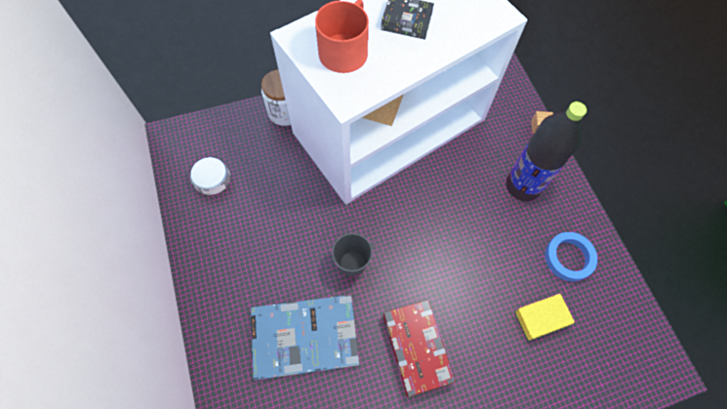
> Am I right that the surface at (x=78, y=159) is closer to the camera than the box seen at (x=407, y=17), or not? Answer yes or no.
Yes
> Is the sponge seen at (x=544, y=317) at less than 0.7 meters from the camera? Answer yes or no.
No
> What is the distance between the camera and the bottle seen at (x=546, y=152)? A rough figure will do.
The bottle seen at (x=546, y=152) has a depth from the camera of 0.93 meters.
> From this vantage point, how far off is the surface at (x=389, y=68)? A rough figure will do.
The depth at the surface at (x=389, y=68) is 0.86 meters.
